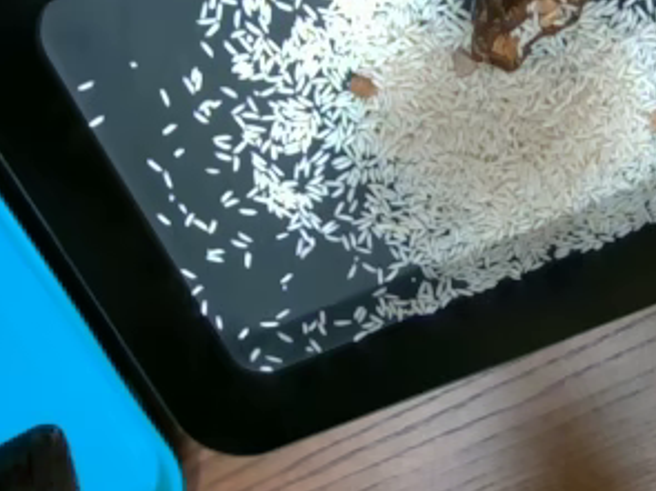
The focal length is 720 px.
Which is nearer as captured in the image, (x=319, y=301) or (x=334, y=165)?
(x=334, y=165)

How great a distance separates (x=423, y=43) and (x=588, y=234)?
96mm

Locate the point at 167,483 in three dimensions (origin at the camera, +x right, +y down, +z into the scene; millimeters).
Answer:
(-67, 101, 325)

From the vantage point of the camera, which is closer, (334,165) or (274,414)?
(334,165)

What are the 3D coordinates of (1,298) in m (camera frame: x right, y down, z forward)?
(-0.131, 0.021, 0.312)

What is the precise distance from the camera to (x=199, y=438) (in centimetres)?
27.8

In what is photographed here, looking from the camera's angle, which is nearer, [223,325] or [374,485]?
[223,325]

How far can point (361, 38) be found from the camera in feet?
0.82

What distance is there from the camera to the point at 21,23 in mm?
259

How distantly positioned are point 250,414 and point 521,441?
116mm

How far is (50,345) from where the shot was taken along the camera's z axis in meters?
0.32

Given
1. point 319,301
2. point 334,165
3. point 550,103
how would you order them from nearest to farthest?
point 550,103, point 334,165, point 319,301

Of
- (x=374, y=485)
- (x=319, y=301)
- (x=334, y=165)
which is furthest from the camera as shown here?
(x=374, y=485)

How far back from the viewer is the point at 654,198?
0.26 meters

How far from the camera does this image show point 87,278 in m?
0.26

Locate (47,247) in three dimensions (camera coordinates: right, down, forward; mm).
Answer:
(-106, 0, 293)

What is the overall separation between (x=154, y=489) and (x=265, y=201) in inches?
5.87

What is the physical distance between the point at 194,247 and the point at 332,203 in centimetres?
5.8

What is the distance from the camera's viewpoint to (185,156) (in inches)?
10.93

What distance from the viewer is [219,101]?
268 millimetres

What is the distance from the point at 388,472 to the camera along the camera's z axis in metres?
0.33

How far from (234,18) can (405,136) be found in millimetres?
73

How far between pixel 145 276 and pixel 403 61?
0.420ft
